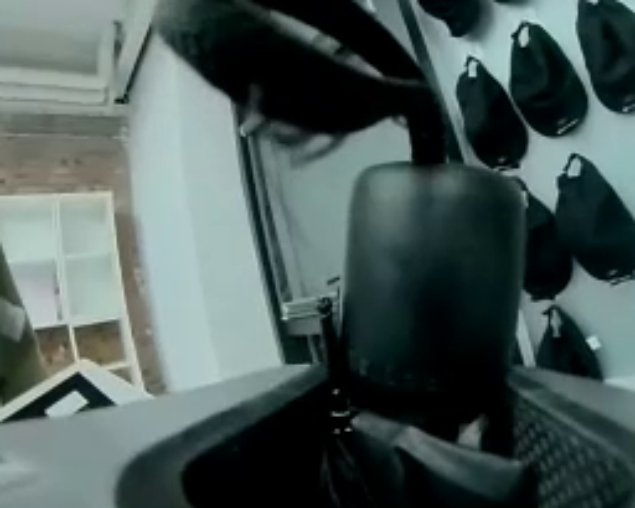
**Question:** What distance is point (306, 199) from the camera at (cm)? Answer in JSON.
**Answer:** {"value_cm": 131.6}

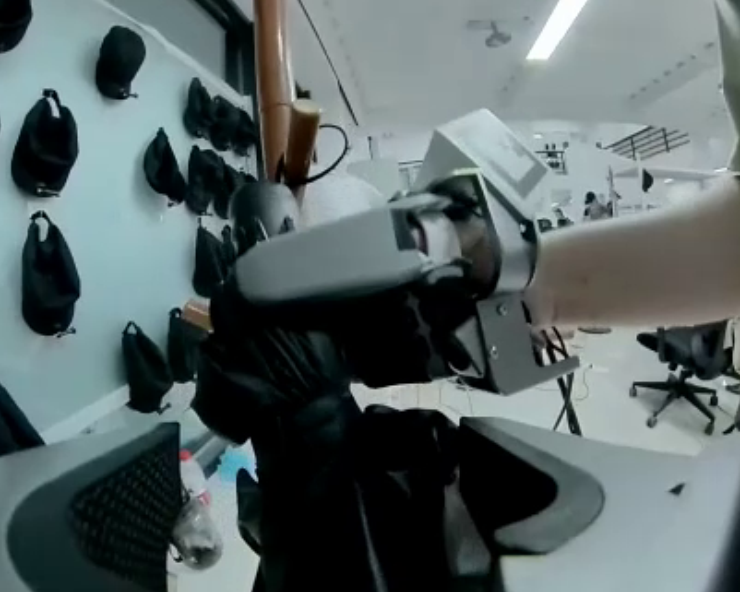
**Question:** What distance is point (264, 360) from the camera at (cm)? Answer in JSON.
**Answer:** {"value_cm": 11.5}

